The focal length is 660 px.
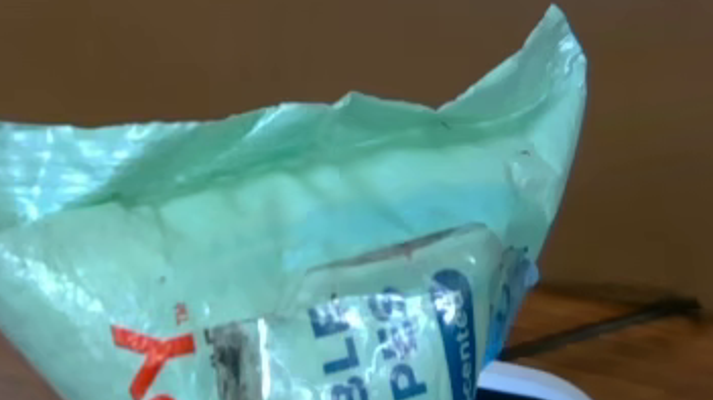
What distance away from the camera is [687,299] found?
0.281m

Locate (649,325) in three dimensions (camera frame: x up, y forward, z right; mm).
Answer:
(-54, 286, 125)

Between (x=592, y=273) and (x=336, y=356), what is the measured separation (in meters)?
0.238

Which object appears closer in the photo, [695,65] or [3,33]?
[695,65]

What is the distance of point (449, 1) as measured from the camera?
0.189 meters

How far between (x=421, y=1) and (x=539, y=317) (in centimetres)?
15.6

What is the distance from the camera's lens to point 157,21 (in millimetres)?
215

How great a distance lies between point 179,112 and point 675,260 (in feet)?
0.658

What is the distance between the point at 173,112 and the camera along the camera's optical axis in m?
0.248

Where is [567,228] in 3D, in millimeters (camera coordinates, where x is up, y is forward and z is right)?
(-11, 260, 82)

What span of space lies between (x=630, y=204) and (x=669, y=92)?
0.054 m

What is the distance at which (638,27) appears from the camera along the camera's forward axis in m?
0.185

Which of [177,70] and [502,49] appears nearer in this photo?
[502,49]

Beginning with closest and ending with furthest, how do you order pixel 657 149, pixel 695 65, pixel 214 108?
pixel 695 65, pixel 657 149, pixel 214 108

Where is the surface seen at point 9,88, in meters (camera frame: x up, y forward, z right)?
(0.044, 0.254, -0.138)

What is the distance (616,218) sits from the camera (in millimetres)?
249

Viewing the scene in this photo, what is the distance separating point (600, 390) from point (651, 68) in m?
0.136

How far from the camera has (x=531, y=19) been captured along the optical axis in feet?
0.620

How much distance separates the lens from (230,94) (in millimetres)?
235

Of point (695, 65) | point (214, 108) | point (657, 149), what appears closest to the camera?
point (695, 65)

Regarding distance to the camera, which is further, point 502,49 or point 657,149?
point 657,149

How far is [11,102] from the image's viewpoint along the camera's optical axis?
0.261 metres
